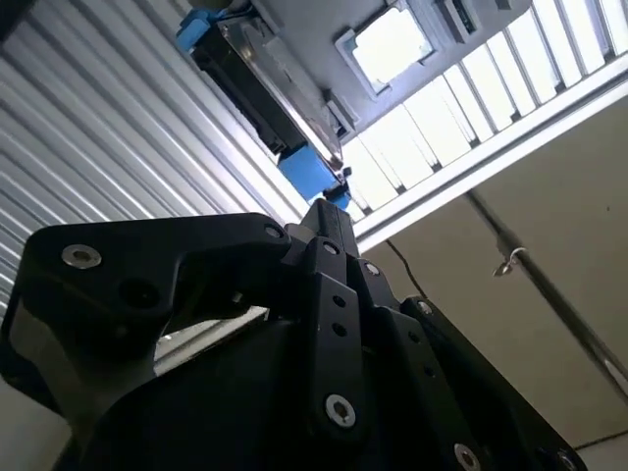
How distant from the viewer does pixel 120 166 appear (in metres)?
0.370

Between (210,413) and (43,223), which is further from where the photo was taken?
(43,223)

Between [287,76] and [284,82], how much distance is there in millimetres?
17

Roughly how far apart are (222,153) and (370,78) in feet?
0.495

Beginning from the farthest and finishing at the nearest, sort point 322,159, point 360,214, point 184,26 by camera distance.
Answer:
point 360,214
point 322,159
point 184,26

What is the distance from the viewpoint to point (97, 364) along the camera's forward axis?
6.6 centimetres

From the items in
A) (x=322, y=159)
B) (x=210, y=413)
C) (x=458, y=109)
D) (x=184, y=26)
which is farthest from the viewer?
(x=458, y=109)

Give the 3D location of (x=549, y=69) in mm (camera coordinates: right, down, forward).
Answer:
(197, -138, 321)

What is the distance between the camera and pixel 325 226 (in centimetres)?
14.0

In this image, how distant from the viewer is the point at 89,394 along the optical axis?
0.062 metres

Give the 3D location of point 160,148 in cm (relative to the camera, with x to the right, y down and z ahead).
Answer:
(-14.3, -8.0, 36.1)

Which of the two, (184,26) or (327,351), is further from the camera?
(184,26)

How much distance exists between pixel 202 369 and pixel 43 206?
420 mm

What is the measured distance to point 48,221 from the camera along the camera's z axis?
15.96 inches

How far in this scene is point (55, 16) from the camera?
30.3cm

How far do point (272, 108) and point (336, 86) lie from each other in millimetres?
150

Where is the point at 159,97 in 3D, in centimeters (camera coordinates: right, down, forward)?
(-13.4, -11.9, 33.6)

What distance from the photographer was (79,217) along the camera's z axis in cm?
40.2

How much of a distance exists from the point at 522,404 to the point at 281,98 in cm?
16.0

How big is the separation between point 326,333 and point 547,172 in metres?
1.118

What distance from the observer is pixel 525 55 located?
0.315m

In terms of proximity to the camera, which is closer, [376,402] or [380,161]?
[376,402]

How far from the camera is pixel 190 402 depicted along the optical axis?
0.061 metres
